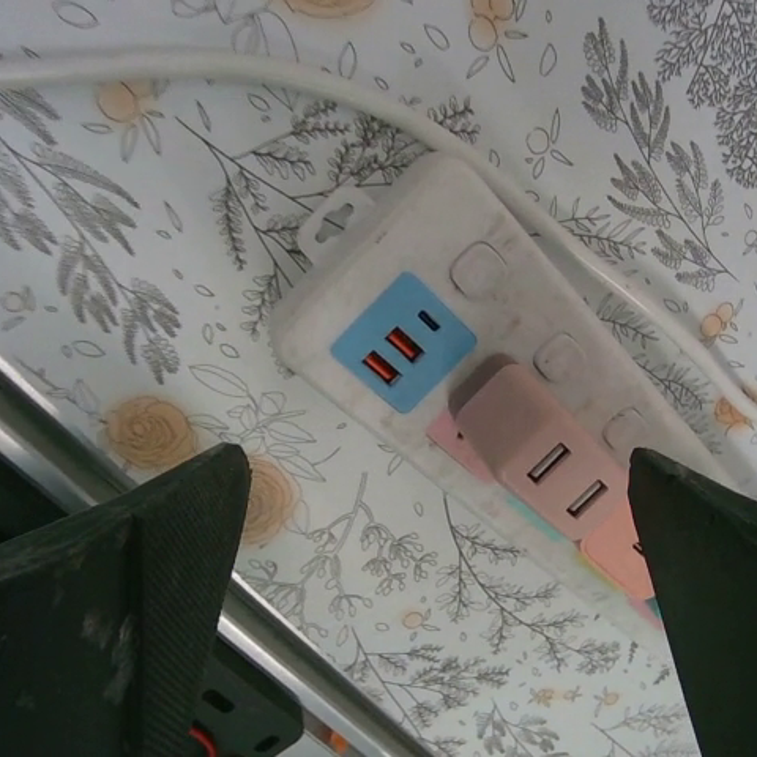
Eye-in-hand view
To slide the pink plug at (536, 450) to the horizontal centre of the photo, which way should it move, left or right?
left

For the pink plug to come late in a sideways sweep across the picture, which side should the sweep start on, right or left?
left

